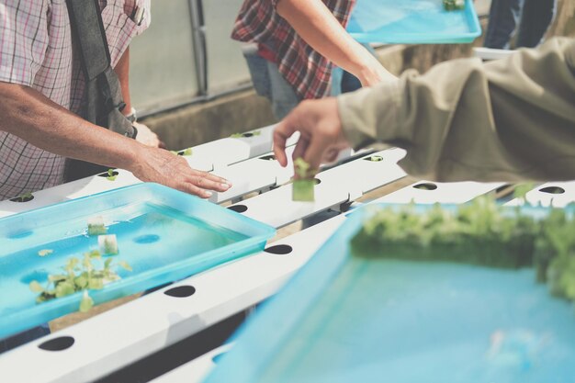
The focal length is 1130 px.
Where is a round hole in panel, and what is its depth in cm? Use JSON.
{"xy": [57, 343], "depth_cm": 155.7}
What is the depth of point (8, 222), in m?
1.822
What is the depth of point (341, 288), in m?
1.432
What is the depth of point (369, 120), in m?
1.446
